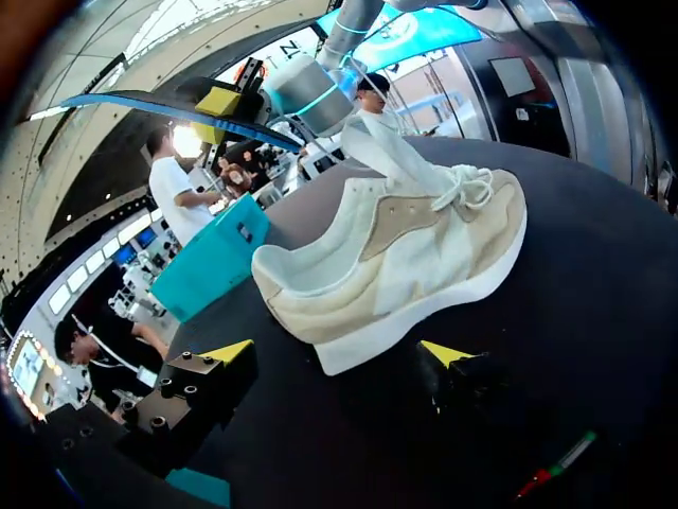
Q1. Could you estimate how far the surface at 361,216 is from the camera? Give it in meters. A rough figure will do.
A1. 0.20 m.

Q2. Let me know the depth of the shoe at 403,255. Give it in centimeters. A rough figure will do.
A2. 14 cm.

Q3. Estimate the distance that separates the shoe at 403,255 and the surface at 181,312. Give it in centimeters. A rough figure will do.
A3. 59 cm.

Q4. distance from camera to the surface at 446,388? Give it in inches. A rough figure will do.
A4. 3 in.

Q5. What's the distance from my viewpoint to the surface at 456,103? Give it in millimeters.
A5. 1795 mm.

